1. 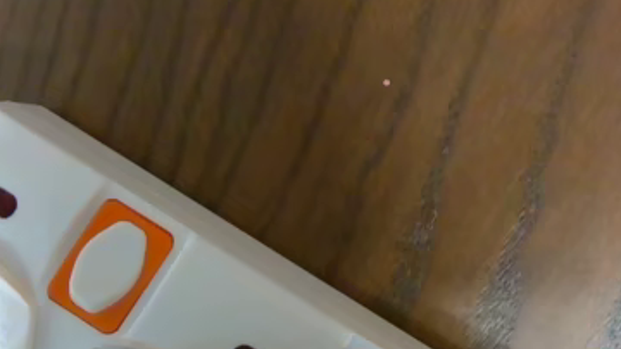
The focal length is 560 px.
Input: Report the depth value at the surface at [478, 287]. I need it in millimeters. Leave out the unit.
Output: 114
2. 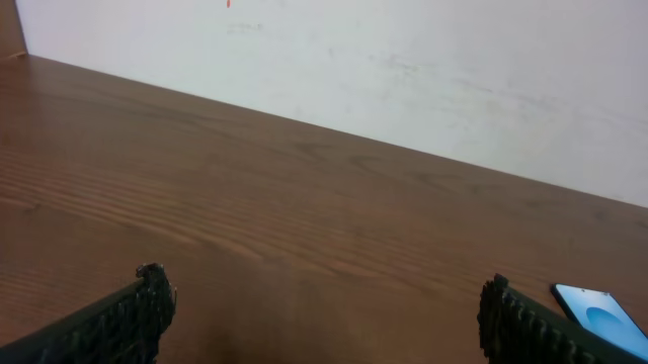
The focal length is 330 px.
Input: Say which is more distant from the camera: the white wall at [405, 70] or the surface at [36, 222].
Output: white wall at [405, 70]
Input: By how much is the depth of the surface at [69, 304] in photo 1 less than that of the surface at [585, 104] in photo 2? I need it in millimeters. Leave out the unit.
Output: 459
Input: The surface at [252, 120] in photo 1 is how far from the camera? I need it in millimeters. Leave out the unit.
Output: 121
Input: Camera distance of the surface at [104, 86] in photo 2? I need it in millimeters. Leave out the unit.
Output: 538
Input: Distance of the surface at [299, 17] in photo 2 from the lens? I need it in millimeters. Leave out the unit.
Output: 522
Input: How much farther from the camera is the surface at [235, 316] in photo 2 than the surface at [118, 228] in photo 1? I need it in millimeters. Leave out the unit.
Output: 152
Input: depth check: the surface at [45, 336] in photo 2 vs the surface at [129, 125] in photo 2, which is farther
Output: surface at [129, 125] in photo 2
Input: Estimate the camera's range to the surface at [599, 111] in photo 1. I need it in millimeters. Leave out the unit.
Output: 108
